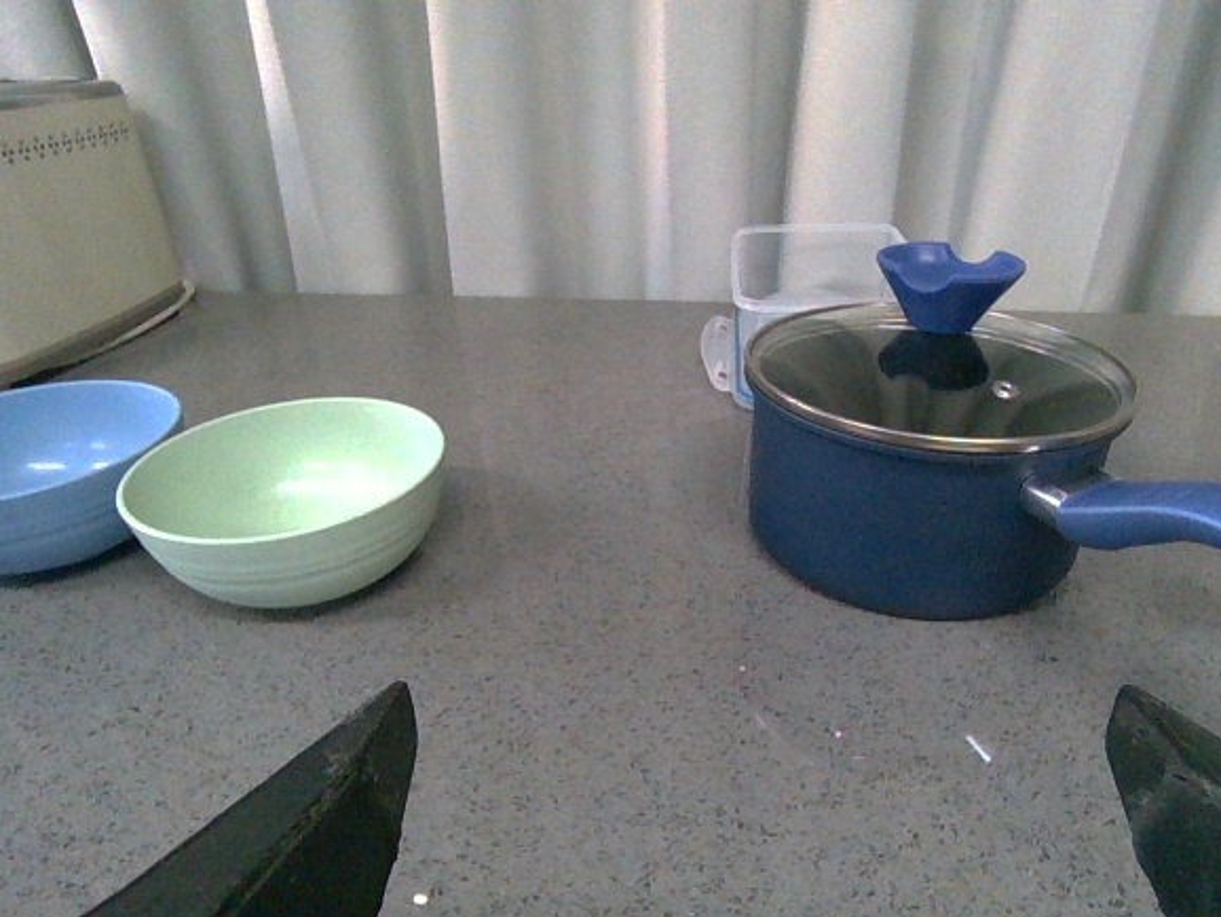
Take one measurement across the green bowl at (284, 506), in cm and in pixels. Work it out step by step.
Actual size ≈ 12.7 cm
Opposite edges: (127, 522), (440, 487)
Size in the image = √((440 − 127)² + (522 − 487)²) = 315 px
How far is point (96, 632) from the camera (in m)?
0.36
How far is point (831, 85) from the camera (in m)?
0.66
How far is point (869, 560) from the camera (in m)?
0.36
